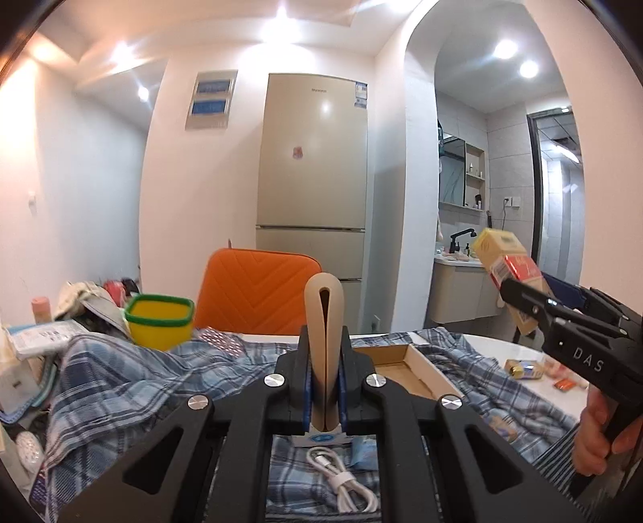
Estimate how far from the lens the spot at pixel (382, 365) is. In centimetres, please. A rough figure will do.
44 centimetres
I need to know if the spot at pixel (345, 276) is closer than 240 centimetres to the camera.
Yes
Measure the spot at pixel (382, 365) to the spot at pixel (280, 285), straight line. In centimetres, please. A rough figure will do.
32 centimetres
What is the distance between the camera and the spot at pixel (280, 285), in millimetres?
625 millimetres
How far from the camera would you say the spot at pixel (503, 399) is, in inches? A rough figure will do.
11 inches
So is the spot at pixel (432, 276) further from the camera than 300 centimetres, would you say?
No
